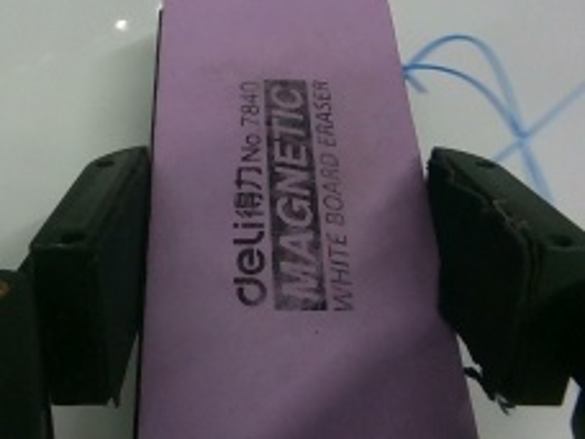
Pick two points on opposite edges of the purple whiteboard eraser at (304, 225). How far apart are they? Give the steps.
True size ≈ 4.4 cm
Endpoints: (152, 225), (429, 225)
Apparent size = 429 - 152 = 277 px
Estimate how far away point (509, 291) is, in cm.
7.0
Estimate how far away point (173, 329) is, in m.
0.08
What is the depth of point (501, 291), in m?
0.07
